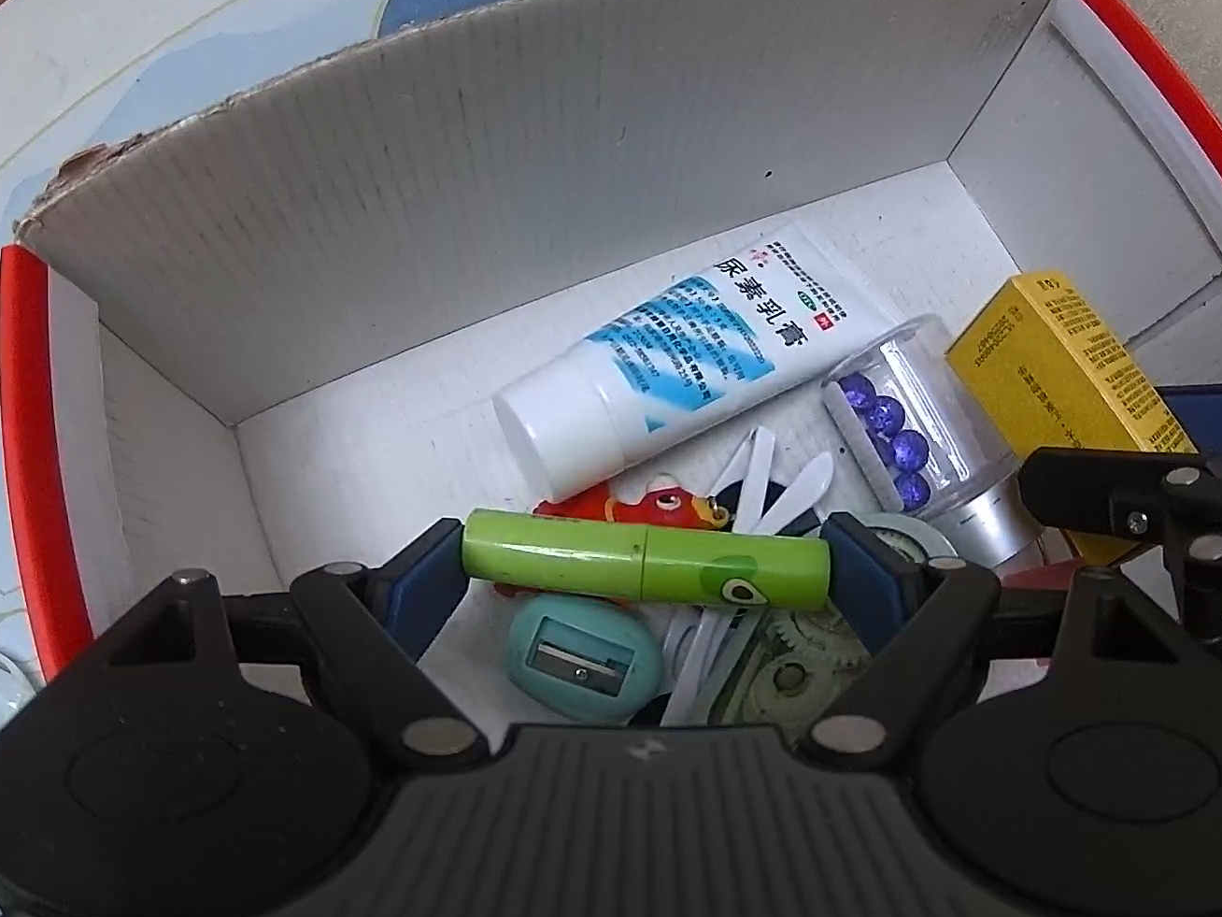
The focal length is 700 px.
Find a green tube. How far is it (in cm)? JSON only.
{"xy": [509, 548], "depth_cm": 13.5}
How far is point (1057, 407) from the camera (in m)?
0.144
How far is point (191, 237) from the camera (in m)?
0.117
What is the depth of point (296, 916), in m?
0.034
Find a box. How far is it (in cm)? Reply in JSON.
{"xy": [1044, 366], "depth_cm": 14.5}
